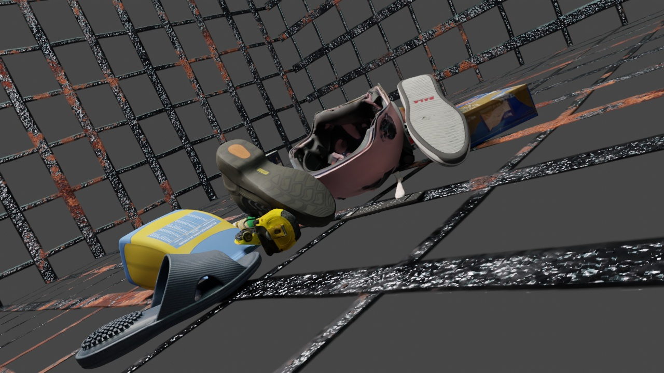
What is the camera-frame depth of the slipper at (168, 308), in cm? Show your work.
Edge pixels: (75, 357), (259, 253)
Real size parallel to the image plane: about 28.2 cm
Size in the image = sqrt((259 - 75)^2 + (357 - 253)^2) = 211 px
Focal length: about 480 px
Depth = focal length * real size / size in the image = 480 * 28.2 / 211 = 64.2 cm
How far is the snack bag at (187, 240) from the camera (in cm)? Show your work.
Edge pixels: (123, 270), (239, 229)
Real size parallel to the image plane: about 22.1 cm
Size in the image = sqrt((239 - 123)^2 + (270 - 229)^2) = 123 px
Depth = focal length * real size / size in the image = 480 * 22.1 / 123 = 86.2 cm
